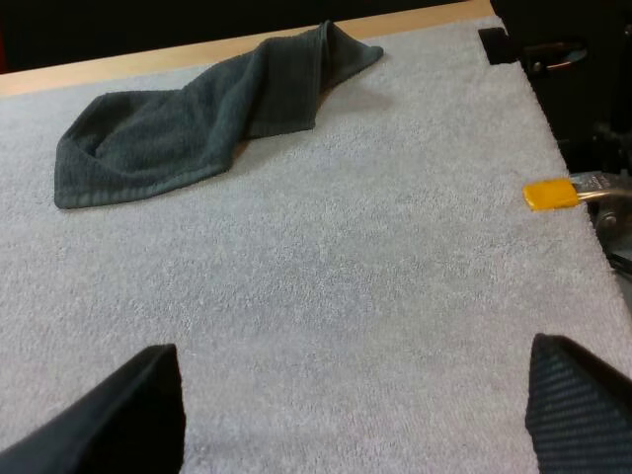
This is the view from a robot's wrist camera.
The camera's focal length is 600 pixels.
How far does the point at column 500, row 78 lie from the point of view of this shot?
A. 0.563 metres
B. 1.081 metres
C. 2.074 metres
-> A
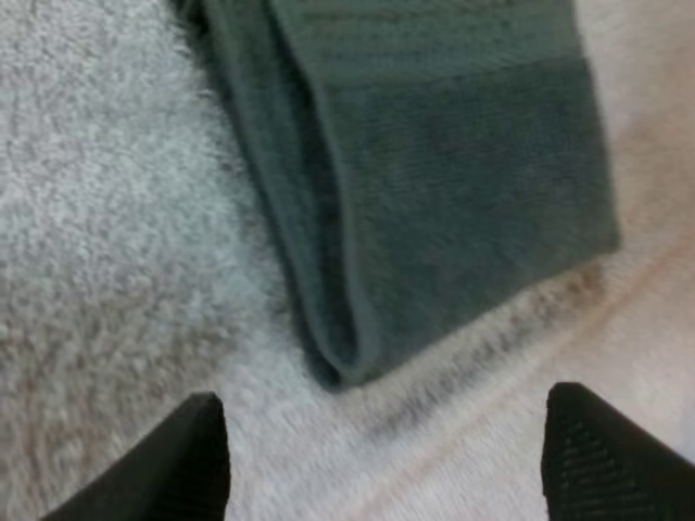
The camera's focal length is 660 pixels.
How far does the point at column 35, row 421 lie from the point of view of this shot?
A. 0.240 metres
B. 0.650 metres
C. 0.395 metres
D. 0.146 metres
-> D
